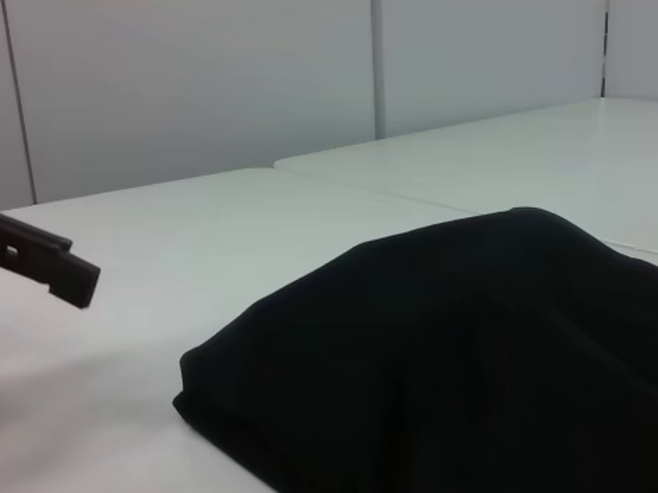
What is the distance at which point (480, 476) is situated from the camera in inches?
12.06

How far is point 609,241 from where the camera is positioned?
55.9cm

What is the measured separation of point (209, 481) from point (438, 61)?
0.81 meters

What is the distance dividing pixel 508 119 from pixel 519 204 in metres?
0.43

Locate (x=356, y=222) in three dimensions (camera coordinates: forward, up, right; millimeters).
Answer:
(651, 19, 21)

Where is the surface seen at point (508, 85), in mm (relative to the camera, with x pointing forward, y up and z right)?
(1100, 212, 236)

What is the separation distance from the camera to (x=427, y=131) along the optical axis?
1026mm

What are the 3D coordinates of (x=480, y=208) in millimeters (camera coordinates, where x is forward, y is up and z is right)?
(667, 31, 121)

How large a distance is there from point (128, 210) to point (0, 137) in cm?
22.4

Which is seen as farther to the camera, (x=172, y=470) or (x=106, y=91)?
(x=106, y=91)

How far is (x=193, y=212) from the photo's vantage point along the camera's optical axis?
71.6 centimetres

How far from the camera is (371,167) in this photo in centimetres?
84.6

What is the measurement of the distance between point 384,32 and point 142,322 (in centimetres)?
61.5

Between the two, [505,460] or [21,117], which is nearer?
[505,460]

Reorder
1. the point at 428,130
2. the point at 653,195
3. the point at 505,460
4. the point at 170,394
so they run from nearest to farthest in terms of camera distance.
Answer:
the point at 505,460 < the point at 170,394 < the point at 653,195 < the point at 428,130

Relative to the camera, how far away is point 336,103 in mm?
990

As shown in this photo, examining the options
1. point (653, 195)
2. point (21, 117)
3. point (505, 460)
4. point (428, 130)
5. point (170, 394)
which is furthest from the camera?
point (428, 130)

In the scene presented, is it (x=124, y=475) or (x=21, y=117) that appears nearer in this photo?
(x=124, y=475)

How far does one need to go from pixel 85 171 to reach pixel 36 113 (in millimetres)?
75

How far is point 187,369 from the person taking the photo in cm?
40.6

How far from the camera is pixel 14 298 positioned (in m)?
0.54

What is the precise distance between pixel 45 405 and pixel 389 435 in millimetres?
161

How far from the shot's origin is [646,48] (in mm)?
1115
